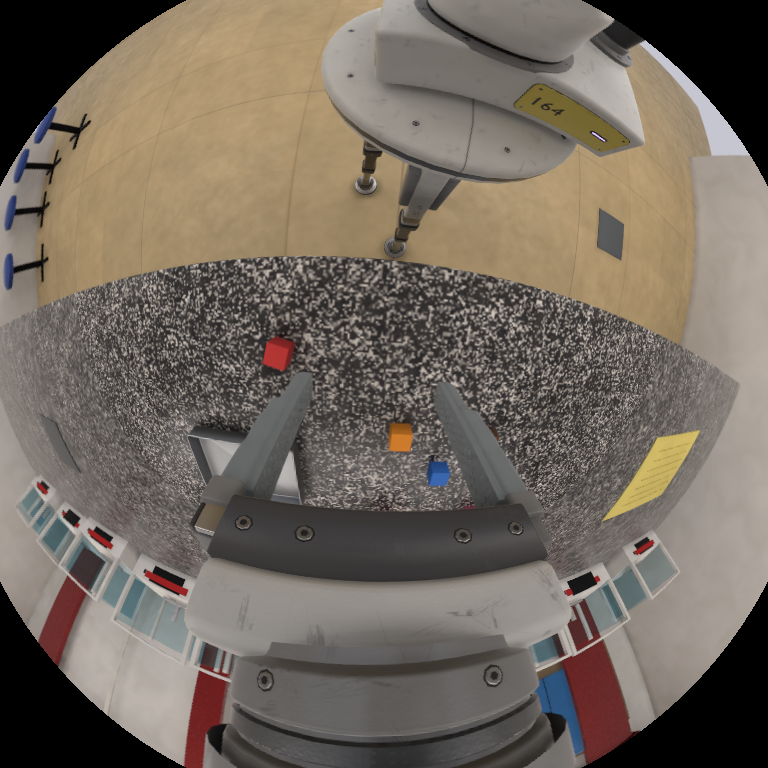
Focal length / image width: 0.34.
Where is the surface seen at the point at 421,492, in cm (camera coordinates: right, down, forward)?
(7.5, 21.8, 48.9)

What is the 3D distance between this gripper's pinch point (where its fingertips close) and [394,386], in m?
0.220

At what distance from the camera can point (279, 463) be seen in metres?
0.100

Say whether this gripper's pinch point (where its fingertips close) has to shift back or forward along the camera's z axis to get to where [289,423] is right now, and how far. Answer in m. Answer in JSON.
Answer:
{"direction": "back", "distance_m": 0.056}

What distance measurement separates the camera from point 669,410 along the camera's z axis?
0.458 m

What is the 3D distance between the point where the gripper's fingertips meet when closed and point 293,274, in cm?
23.7

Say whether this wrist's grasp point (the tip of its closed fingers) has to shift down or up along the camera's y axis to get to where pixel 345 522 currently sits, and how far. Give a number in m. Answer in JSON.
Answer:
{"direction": "down", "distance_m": 0.029}

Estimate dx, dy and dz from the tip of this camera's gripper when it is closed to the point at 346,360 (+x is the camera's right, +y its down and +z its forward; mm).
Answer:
(-47, -37, 199)

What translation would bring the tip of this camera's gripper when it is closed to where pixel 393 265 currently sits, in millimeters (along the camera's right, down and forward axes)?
(18, -157, 146)

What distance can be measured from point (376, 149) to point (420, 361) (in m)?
0.603

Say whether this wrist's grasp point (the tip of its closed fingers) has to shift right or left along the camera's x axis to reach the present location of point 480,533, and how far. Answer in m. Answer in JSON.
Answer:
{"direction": "right", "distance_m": 0.030}

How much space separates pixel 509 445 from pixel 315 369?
14.76 inches

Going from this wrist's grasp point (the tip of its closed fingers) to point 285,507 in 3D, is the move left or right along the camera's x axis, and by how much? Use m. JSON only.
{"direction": "left", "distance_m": 0.018}

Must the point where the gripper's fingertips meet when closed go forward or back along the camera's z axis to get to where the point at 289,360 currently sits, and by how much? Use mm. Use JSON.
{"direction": "forward", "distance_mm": 182}

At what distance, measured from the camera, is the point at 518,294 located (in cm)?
33.1

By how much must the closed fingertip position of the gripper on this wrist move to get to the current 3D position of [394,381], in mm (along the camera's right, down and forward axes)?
(22, -7, 216)

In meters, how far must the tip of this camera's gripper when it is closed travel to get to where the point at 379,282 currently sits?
0.206

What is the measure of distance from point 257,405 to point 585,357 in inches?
22.99

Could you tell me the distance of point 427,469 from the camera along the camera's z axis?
460mm

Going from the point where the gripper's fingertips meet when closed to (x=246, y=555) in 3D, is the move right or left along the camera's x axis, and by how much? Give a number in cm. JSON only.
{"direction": "left", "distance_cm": 2.3}
